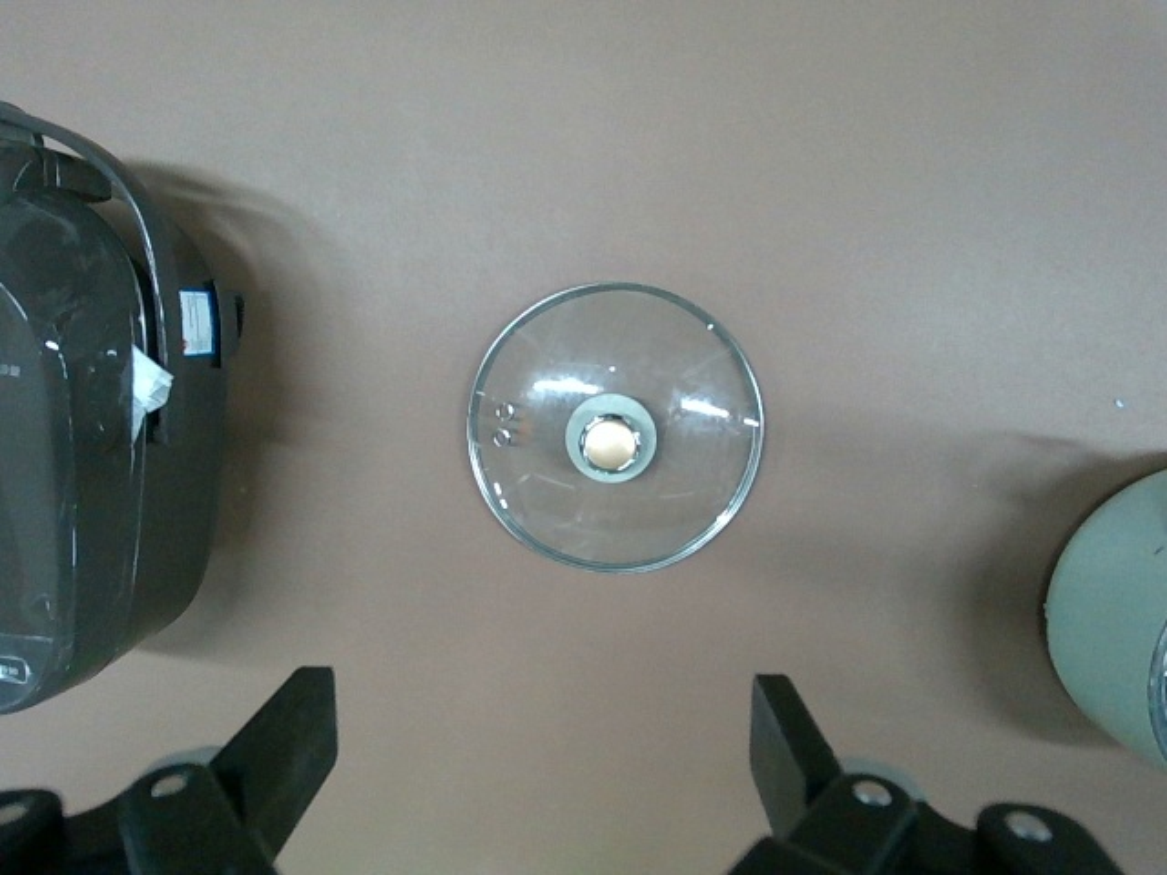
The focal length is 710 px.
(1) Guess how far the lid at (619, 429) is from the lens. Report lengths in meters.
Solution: 0.529 m
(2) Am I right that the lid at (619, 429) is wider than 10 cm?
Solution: yep
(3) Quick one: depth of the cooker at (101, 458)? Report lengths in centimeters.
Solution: 42.3 cm
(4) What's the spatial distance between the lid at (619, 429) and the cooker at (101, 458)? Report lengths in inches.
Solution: 13.2 in
